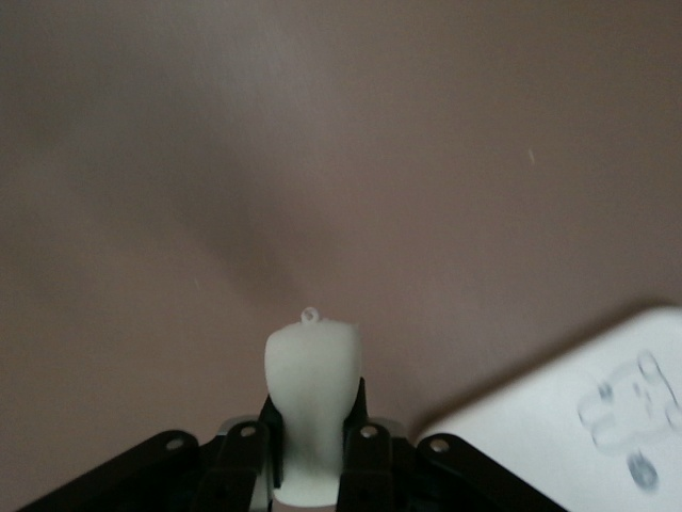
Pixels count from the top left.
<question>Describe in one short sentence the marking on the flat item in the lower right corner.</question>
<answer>It has a simple outlined cartoon drawing with a dark oval patch beneath it.</answer>
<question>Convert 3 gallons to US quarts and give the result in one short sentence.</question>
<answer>3 US gallons equal 12 US quarts.</answer>
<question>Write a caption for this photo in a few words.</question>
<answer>Gripper holding a pale object over a brown surface</answer>
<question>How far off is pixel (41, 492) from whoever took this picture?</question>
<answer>307 mm</answer>
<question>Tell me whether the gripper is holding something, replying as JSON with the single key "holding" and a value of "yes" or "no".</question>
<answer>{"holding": "yes"}</answer>
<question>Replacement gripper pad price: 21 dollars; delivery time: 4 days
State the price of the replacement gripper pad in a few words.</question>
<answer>21 dollars</answer>
